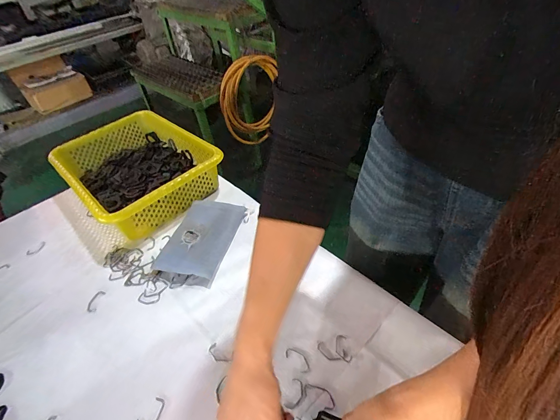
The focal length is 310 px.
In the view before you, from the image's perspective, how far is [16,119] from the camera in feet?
6.96

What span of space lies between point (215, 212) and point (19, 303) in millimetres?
343

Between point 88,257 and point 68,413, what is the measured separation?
26.3cm

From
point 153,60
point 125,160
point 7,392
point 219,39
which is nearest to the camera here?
point 7,392

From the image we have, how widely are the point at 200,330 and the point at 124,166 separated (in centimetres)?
47.7

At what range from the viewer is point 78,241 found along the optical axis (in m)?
0.60

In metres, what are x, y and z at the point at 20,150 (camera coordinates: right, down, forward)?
(-1.329, -0.306, 1.568)

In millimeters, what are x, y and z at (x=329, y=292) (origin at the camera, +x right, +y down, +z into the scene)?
(74, 123, 459)

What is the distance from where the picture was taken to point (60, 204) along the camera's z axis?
2.225ft

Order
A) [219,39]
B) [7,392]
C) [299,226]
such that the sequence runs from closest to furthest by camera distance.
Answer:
[299,226] → [7,392] → [219,39]

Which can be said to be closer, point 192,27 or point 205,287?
point 205,287

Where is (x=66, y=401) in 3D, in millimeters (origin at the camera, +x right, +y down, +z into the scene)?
(-273, 244, 391)

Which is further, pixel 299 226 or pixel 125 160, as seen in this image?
pixel 125 160

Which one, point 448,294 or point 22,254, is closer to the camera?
point 448,294

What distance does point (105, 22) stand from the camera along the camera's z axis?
2167 millimetres

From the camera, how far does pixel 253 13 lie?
4.065 feet

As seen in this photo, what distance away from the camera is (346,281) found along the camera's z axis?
0.47 metres

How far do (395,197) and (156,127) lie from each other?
0.64 metres

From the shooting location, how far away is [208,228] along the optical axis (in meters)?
0.54

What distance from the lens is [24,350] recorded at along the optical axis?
441 millimetres

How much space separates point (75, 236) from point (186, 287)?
28.8 centimetres

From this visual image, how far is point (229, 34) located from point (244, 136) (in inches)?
17.66

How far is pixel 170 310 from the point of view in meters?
0.47
